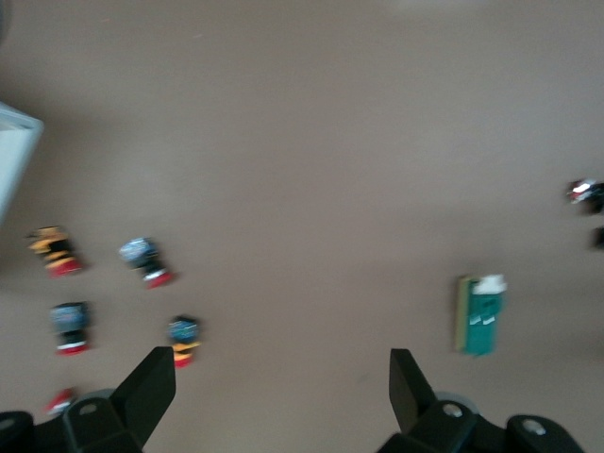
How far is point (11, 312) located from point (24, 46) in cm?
40.9

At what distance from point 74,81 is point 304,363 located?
56.5 cm

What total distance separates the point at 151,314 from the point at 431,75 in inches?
22.82

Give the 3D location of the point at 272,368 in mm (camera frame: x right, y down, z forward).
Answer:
(-54, 228, 602)

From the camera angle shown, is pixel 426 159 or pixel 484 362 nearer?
pixel 426 159

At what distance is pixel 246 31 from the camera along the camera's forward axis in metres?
0.544

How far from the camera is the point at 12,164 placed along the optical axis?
541 millimetres

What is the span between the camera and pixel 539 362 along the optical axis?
0.617 metres

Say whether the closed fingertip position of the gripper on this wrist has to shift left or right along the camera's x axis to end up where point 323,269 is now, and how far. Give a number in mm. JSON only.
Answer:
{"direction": "right", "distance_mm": 40}

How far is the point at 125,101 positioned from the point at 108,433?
0.562 m

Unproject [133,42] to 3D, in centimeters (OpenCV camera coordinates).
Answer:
(-25.6, -28.0, 54.0)

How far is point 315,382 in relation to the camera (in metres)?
0.607

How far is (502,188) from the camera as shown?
1.911 feet

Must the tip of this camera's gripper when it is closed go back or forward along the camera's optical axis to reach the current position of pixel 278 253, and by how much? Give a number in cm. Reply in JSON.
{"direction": "forward", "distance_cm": 41.8}

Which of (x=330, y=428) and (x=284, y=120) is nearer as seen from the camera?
(x=284, y=120)

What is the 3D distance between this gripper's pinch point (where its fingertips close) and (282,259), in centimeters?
42.0

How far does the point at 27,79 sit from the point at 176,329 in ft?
1.432

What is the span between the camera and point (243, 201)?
0.571 metres

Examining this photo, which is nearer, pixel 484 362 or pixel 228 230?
pixel 228 230

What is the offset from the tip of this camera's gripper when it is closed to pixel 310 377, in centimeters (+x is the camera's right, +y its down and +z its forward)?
(1.9, 18.3, 44.1)

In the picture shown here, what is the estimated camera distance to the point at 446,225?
0.586m

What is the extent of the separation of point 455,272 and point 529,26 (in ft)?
1.295

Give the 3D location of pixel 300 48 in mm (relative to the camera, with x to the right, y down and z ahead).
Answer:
(-7, -275, 549)

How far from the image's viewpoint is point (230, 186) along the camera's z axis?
568 mm

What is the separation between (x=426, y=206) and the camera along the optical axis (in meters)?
0.582
